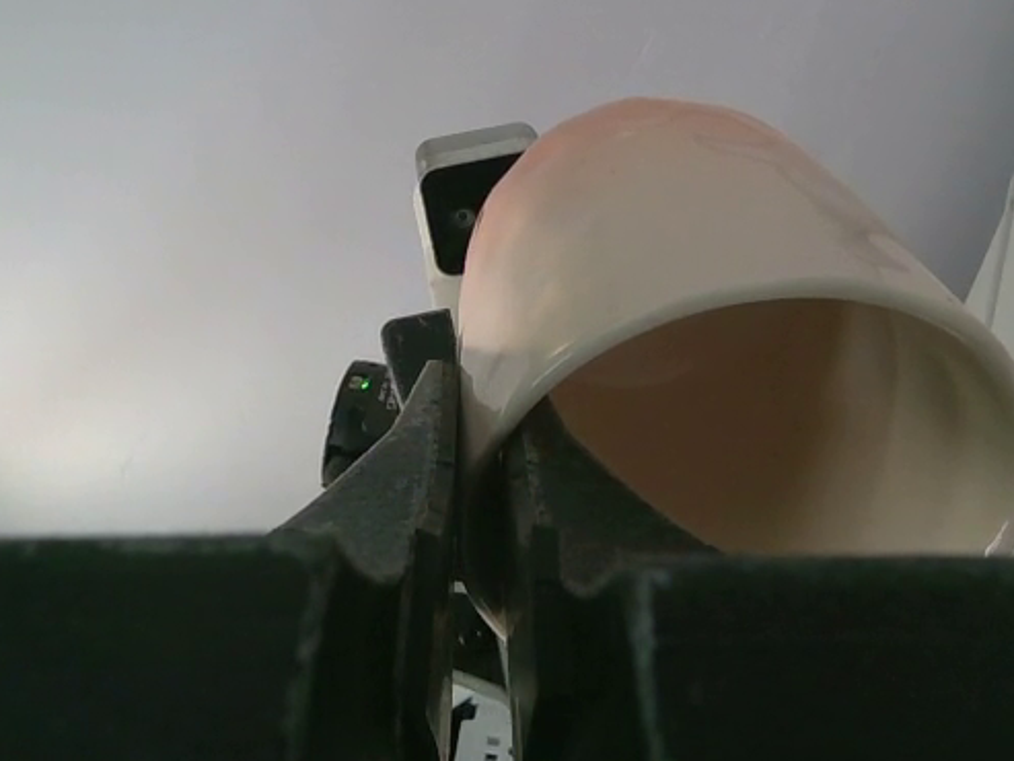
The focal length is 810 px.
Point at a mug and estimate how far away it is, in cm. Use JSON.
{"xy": [735, 338], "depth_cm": 17.8}
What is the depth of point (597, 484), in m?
0.089
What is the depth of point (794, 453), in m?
0.159
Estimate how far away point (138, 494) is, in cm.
77.3
